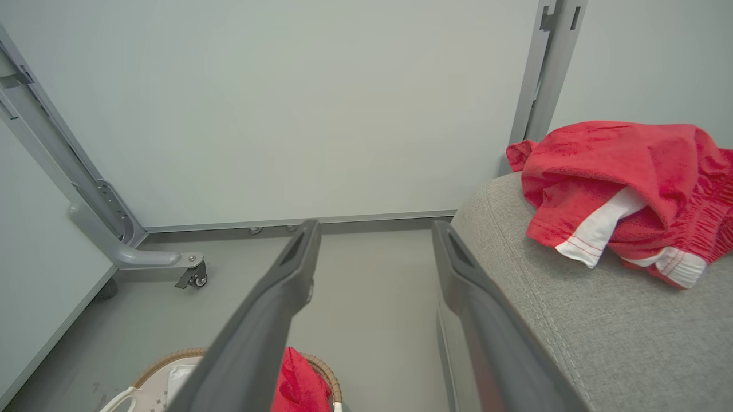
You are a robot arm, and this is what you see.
pixel [380, 335] depth estimate = 546mm
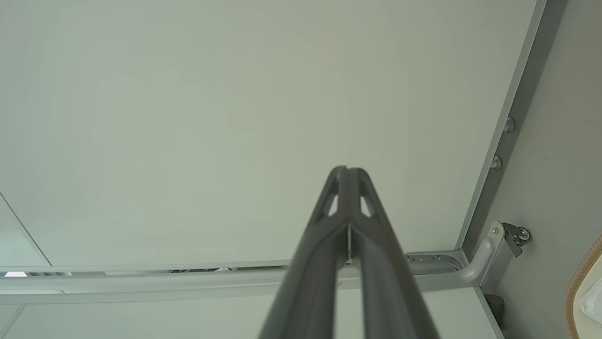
pixel [508, 291] depth estimate = 763mm
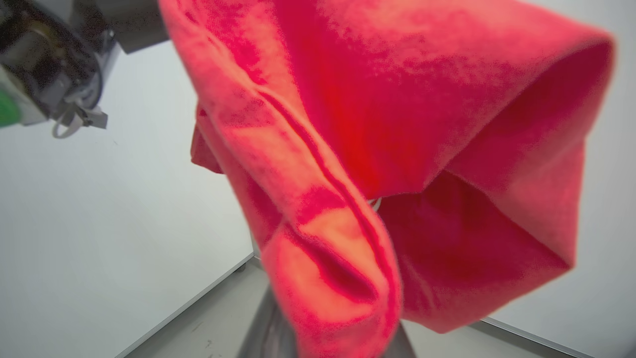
pixel [133, 338] depth estimate = 522mm
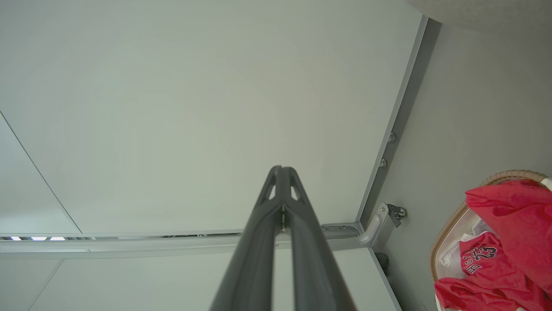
pixel [446, 252] depth estimate = 408mm
